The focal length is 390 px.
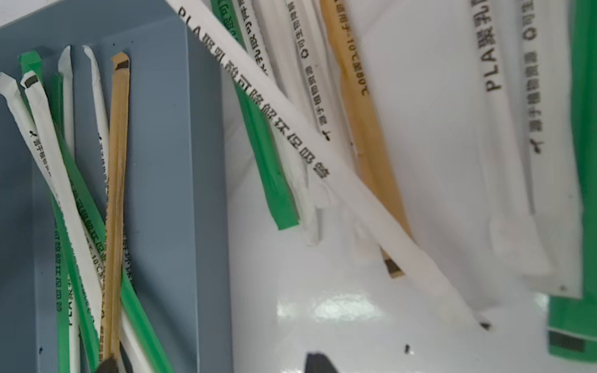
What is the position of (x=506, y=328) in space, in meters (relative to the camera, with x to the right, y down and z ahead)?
(0.074, 0.049, 0.169)

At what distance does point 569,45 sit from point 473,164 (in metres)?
0.047

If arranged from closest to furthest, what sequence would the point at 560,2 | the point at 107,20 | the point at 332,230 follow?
the point at 560,2
the point at 332,230
the point at 107,20

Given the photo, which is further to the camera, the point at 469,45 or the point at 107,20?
the point at 107,20

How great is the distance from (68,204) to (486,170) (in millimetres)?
219

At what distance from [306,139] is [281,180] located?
31mm

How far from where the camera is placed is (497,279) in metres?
0.170

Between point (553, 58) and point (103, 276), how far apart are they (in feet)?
0.743

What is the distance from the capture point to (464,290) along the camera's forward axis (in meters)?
0.173

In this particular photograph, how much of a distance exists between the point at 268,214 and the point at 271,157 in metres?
0.027

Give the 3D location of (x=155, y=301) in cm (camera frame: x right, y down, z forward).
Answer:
(-8.6, 6.4, 22.4)

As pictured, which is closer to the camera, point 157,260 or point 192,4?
point 192,4

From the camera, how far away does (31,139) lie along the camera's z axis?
23.4cm

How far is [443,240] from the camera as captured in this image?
17.5 cm

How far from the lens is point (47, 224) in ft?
0.848

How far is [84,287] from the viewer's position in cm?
22.2

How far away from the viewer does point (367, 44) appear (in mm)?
184

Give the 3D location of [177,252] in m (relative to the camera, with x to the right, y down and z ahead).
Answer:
(-0.071, 0.035, 0.220)

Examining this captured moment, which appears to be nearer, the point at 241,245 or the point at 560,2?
the point at 560,2

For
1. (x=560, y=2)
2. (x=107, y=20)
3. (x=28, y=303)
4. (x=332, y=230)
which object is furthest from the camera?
(x=28, y=303)

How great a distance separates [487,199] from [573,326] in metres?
0.046

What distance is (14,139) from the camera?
251 mm

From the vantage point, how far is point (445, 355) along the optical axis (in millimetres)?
176
